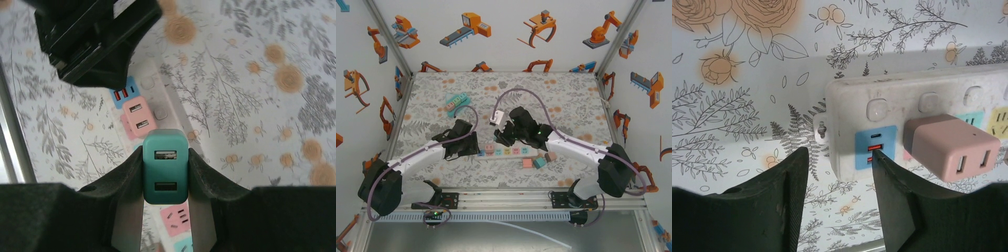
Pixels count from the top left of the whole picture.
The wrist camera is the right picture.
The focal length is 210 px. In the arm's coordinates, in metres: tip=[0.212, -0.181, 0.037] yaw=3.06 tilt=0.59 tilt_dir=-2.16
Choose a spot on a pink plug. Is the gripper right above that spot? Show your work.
Pink plug: at (950, 147)
Going straight down, the gripper lands at: (839, 151)
Gap right in the image: about 0.054 m
Gap up in the image: about 0.016 m
Image right, in the arm's axes = (cos(yaw), sin(yaw)) = (cos(3.06), sin(3.06)) = (-0.997, 0.082)
Image up, in the arm's axes = (-sin(yaw), cos(yaw)) = (-0.082, -0.997)
Move = gap right * image right + gap up * image up = 0.054 * (-0.997, 0.082) + 0.016 * (-0.082, -0.997) = (-0.055, -0.012) m
Target = tip + move = (0.212, -0.181) + (-0.055, -0.012) = (0.157, -0.193) m
Length of the move = sqrt((-0.055)^2 + (-0.012)^2) = 0.056 m
Lined up (within 0.02 m)? 0.056 >= 0.02, so no
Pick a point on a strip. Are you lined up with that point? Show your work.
Strip: at (924, 89)
Going straight down, the gripper lands at: (839, 151)
Gap right in the image: about 0.064 m
Gap up in the image: about 0.042 m
Image right, in the arm's axes = (cos(yaw), sin(yaw)) = (cos(3.06), sin(3.06)) = (-0.997, 0.082)
Image up, in the arm's axes = (-sin(yaw), cos(yaw)) = (-0.082, -0.997)
Move = gap right * image right + gap up * image up = 0.064 * (-0.997, 0.082) + 0.042 * (-0.082, -0.997) = (-0.067, -0.037) m
Target = tip + move = (0.212, -0.181) + (-0.067, -0.037) = (0.145, -0.218) m
Length of the move = sqrt((-0.067)^2 + (-0.037)^2) = 0.077 m
Lined up (within 0.02 m)? 0.077 >= 0.02, so no
